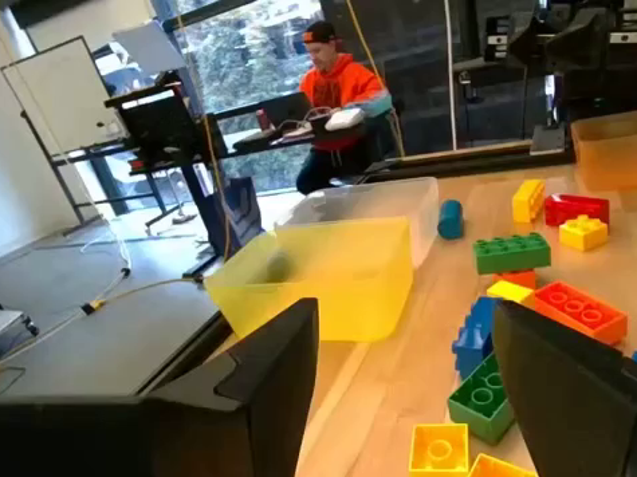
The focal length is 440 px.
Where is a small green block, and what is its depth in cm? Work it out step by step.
Pixel: (515, 253)
Edges: (476, 259), (549, 248)
Size in pixels = √((549 − 476)² + (259 − 248)²) = 74 px
Actual size ≈ 6.2 cm
Distance from the camera = focal length × actual size ÷ size in pixels = 440 × 6.2 ÷ 74 = 36.9 cm
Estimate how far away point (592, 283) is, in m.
0.38
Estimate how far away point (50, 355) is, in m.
2.41
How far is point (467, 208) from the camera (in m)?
0.60
